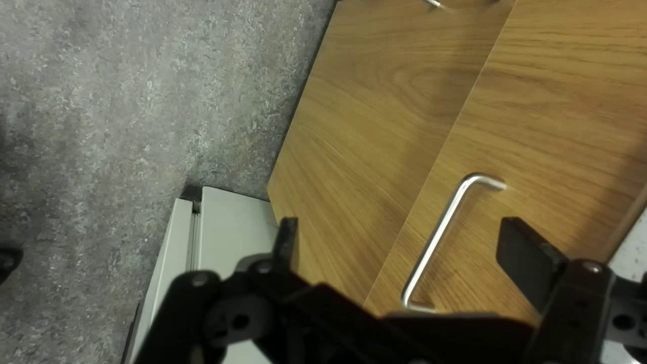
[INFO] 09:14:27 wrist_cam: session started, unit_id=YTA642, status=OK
Query: Distance of the point at (x=328, y=265) relative to the point at (x=375, y=347)? (in centimetres) Answer in JSON.
Result: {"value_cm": 39.4}
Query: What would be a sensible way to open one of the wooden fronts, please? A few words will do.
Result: Grip its handle and pull gently
Query: Which is further off, the point at (x=375, y=347) or the point at (x=288, y=112)? Answer in JSON.
Result: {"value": "point at (x=288, y=112)"}
Query: If you measured straight from the point at (x=246, y=90) to the point at (x=288, y=112) with a ruler, what would you get? (in centimetres) Answer in JSON.
Result: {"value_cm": 11.6}
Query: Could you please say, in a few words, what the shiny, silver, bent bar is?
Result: A metal drawer or cabinet handle
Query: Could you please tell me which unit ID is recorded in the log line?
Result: The unit ID recorded is YTA642.
Query: Calculate the distance from the handle located at (x=436, y=234) to the point at (x=213, y=212). (in centimetres) Answer in JSON.
Result: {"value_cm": 67.7}
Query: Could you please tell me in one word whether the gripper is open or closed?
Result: Open
